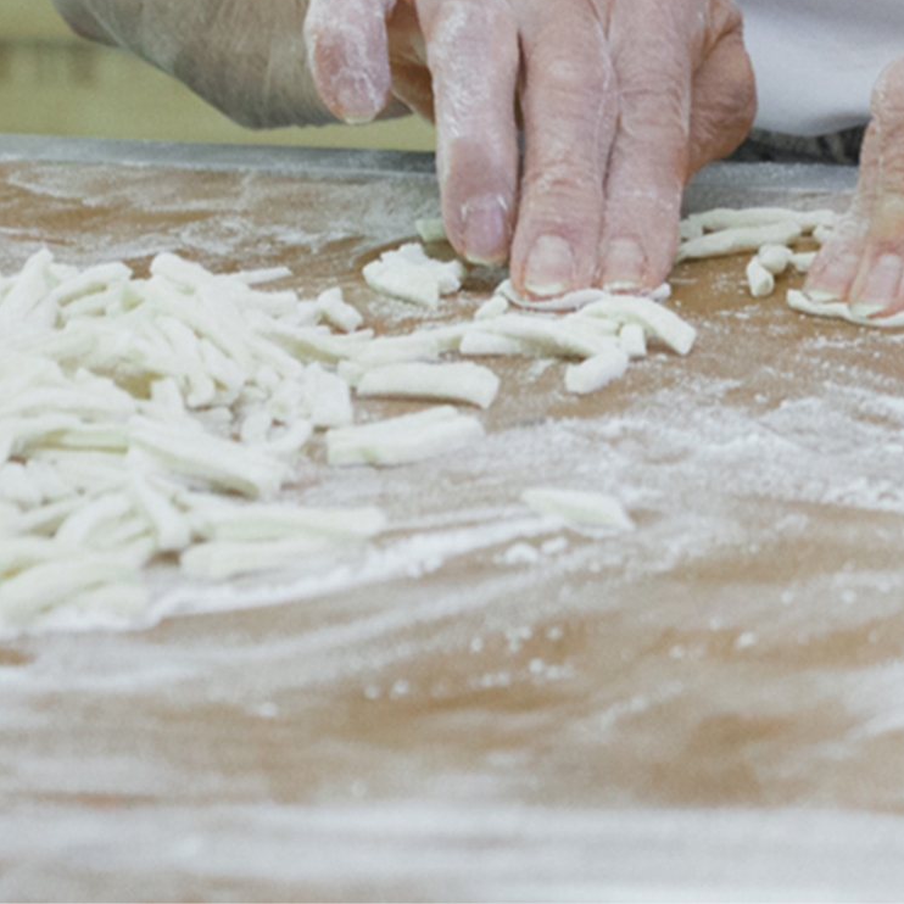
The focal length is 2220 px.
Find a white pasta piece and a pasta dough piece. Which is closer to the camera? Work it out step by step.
White pasta piece: pixel (282, 522), depth: about 39.4 cm
Pasta dough piece: pixel (568, 297), depth: about 51.6 cm
Comparison: 39.4 < 51.6
Closer: white pasta piece
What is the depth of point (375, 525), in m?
0.40
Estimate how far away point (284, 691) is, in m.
0.35
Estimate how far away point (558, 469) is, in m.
0.42
